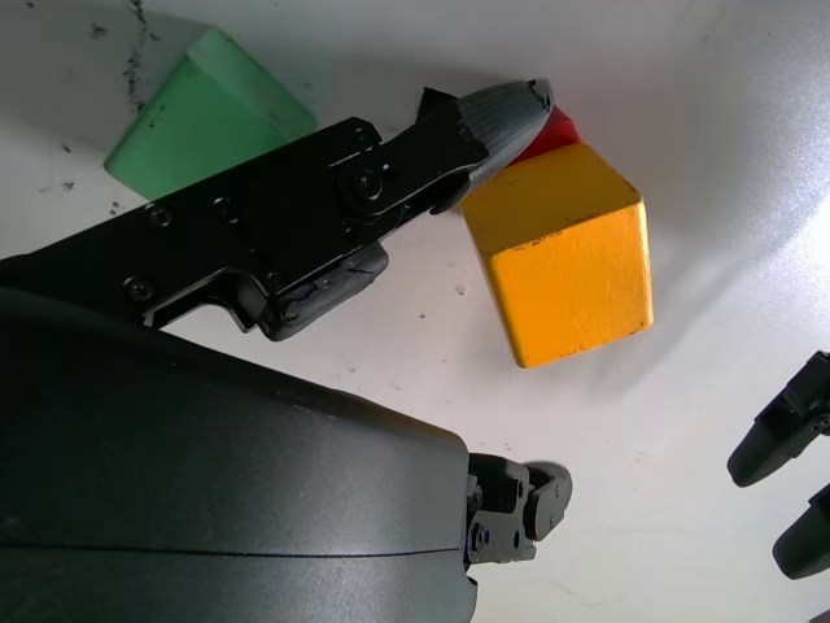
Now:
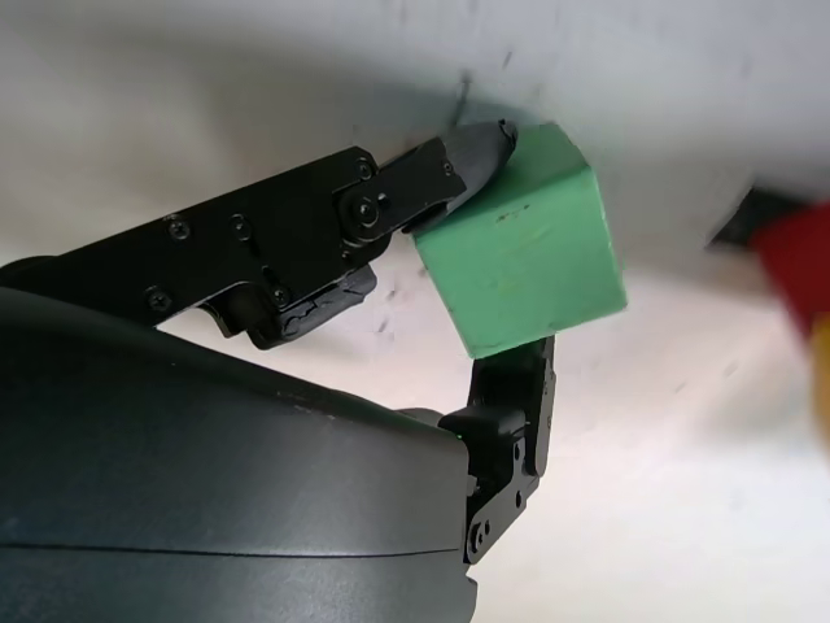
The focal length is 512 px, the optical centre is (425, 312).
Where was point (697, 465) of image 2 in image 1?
[461, 404]
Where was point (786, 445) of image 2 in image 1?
[529, 373]
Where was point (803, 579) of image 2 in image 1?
[582, 525]
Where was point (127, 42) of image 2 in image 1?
out of view
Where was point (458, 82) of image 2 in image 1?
out of view
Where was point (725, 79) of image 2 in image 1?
out of view
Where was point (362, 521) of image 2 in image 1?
moved
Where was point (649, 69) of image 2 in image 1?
out of view
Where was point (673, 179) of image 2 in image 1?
[358, 79]
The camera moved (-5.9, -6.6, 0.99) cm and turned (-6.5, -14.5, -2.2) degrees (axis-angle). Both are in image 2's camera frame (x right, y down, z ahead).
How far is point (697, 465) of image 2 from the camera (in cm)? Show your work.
In image 1: (461, 404)
Lens distortion: small
Corrected for the turn = (461, 404) rotated by (6.5, 14.5, 2.2) degrees = (592, 352)
Shift in y = 352 - 465 = -113 px
Pixels from centre = 352 - 312 = 40 px
Depth = (focal length * move down - pixels from centre * move ahead) / shift = (512 * (-6.6) - 40 * 0.99) / (-113) = (-3379.2 - 39.6) / (-113) = -3418.8 / (-113) = 30.3 cm
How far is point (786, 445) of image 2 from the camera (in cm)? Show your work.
In image 1: (529, 373)
Lens distortion: small
Corrected for the turn = (529, 373) rotated by (6.5, 14.5, 2.2) degrees = (672, 324)
Shift in y = 324 - 445 = -121 px
Pixels from centre = 324 - 312 = 12 px
Depth = (focal length * move down - pixels from centre * move ahead) / shift = (512 * (-6.6) - 12 * 0.99) / (-121) = (-3379.2 - 11.88) / (-121) = -3391.08 / (-121) = 28.0 cm
